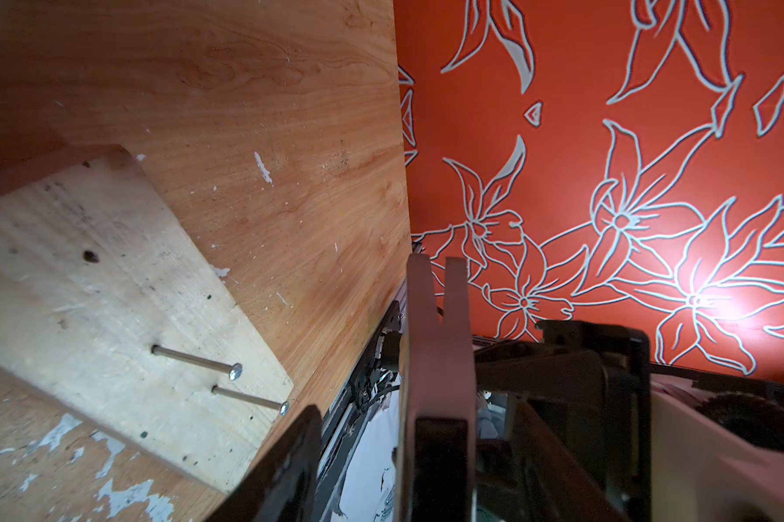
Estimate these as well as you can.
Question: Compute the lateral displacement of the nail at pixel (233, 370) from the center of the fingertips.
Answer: 3.3 inches to the left

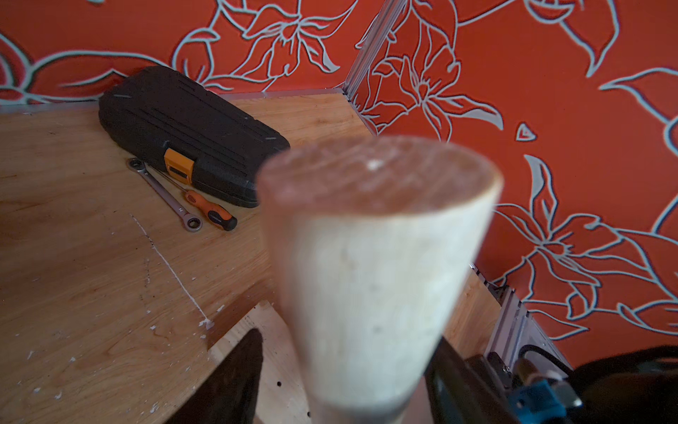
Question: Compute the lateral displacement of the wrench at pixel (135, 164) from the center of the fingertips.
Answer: 12.2 inches to the left

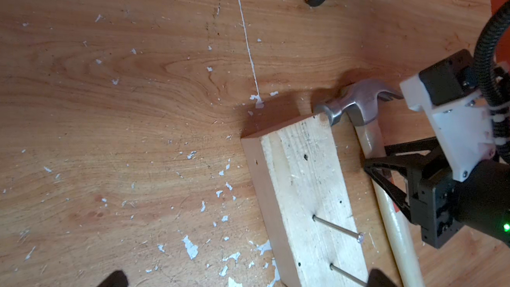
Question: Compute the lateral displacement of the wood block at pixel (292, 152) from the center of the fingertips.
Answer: 1.6 inches to the right

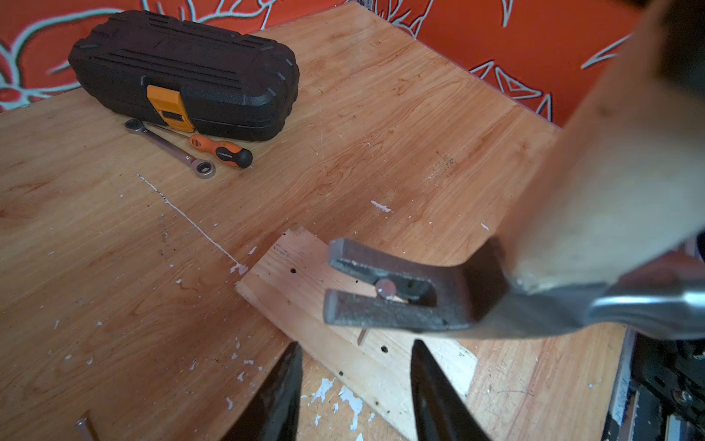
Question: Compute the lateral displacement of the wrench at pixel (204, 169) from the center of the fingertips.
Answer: 7.5 inches to the left

